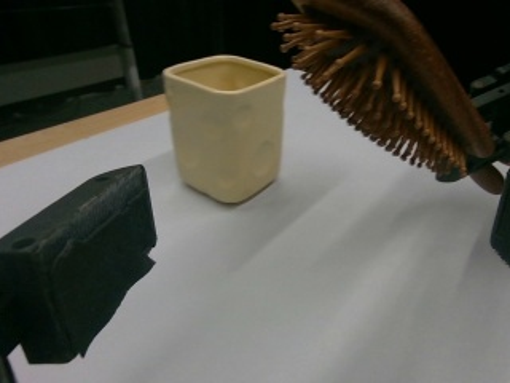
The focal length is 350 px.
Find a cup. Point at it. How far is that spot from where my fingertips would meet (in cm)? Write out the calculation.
Where the fingertips would meet: at (330, 197), depth ≈ 11.2 cm
Cup: at (230, 171), depth ≈ 29.3 cm
Forward = object depth - fingertip depth = 29.3 - 11.2 = 18.1 cm
Right of the fingertips ≈ -6.9 cm
Down from the fingertips ≈ -1.9 cm
Total distance = √(forward² + right² + down²) = √(18.1² + (-6.9)² + (-1.9)²) = 19.5 cm
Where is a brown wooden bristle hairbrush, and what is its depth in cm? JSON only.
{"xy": [383, 67], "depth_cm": 15.4}
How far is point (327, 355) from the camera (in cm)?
21.3
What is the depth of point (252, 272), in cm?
26.2
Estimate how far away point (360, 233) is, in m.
0.306
